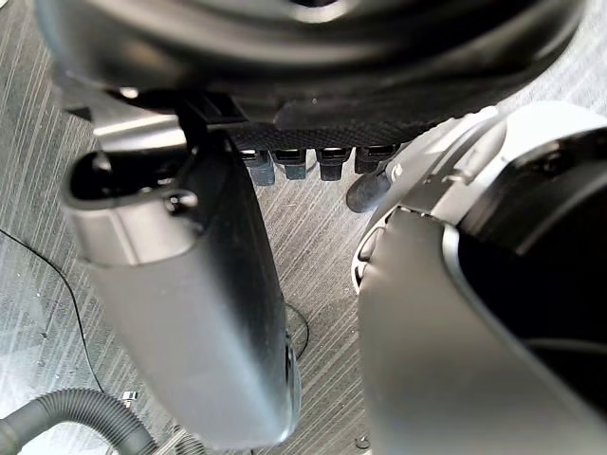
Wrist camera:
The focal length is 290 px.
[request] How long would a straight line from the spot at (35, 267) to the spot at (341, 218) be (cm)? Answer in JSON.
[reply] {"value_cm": 90.3}
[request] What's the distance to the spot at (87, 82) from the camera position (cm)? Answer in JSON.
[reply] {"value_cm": 4.2}
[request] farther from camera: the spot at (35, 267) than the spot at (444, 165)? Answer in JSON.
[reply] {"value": true}
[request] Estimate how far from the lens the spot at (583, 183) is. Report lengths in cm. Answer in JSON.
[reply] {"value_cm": 13.5}
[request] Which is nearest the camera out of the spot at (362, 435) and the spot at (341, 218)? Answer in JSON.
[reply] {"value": "spot at (341, 218)"}
